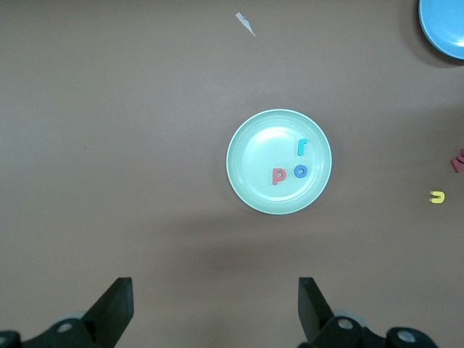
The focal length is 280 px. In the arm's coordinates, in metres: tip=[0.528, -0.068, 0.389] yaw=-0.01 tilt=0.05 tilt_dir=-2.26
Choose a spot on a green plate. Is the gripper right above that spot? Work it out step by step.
Green plate: at (250, 141)
Spot straight below the gripper: (235, 185)
Offset right in the picture ~ 0.030 m
Offset up in the picture ~ 0.080 m
Picture right, in the arm's axes = (cos(yaw), sin(yaw)) = (cos(-0.01), sin(-0.01)) = (1.000, -0.010)
Picture up, in the arm's axes = (-sin(yaw), cos(yaw)) = (0.010, 1.000)
Move = offset right * picture right + offset up * picture up = 0.030 * (1.000, -0.010) + 0.080 * (0.010, 1.000) = (0.031, 0.080) m
New position = tip + move = (0.528, -0.068) + (0.031, 0.080) = (0.559, 0.012) m
Distance to move = sqrt(0.031**2 + 0.080**2) = 0.086 m
Lined up (within 0.02 m)? 0.086 >= 0.02, so no
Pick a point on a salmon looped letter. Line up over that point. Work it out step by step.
Salmon looped letter: at (278, 175)
Spot straight below the gripper: (235, 185)
Offset right in the picture ~ 0.084 m
Offset up in the picture ~ 0.015 m
Picture right, in the arm's axes = (cos(yaw), sin(yaw)) = (cos(-0.01), sin(-0.01)) = (1.000, -0.010)
Picture up, in the arm's axes = (-sin(yaw), cos(yaw)) = (0.010, 1.000)
Move = offset right * picture right + offset up * picture up = 0.084 * (1.000, -0.010) + 0.015 * (0.010, 1.000) = (0.084, 0.014) m
New position = tip + move = (0.528, -0.068) + (0.084, 0.014) = (0.612, -0.054) m
Distance to move = sqrt(0.084**2 + 0.014**2) = 0.085 m
Lined up before moving (within 0.02 m)? 0.085 >= 0.02, so no
